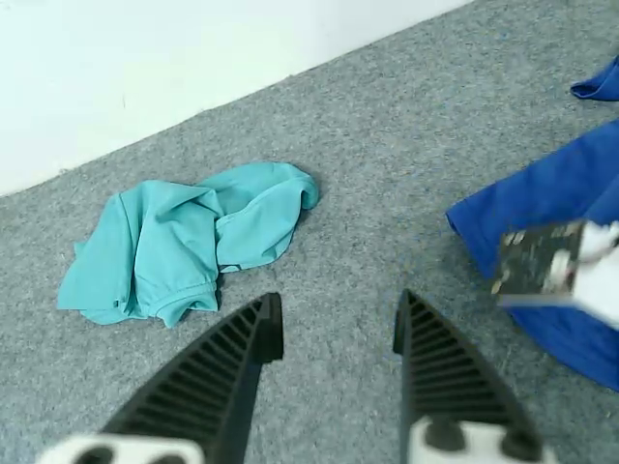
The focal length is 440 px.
the teal shirt - width: 0.113 m
the teal shirt longest visible dimension: 0.217 m
